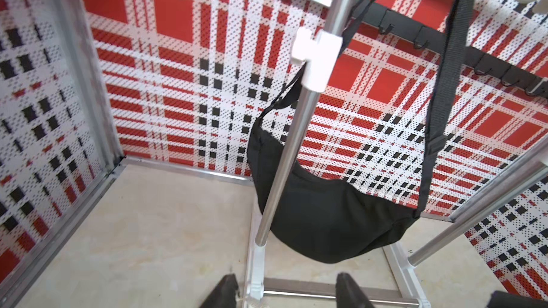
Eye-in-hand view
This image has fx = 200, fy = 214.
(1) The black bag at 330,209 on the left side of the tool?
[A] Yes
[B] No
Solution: B
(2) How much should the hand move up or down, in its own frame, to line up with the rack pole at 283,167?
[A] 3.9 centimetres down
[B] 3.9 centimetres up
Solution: A
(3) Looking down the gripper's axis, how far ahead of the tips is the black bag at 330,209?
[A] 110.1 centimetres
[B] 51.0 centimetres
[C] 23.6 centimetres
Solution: C
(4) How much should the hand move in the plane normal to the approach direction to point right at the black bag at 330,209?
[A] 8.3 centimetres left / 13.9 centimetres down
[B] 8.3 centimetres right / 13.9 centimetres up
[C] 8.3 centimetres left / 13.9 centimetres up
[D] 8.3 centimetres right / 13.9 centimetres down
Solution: D
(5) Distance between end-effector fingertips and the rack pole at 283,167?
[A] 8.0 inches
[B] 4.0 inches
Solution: A
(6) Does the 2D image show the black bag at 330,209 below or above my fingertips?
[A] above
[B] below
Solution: A
